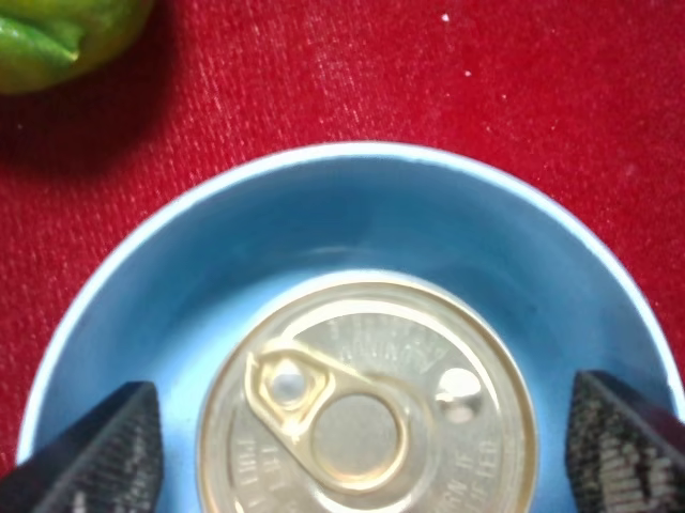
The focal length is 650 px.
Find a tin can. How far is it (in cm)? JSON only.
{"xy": [364, 418], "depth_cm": 14.8}
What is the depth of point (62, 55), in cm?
12.1
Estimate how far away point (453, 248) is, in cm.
14.8
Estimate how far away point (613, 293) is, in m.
0.12
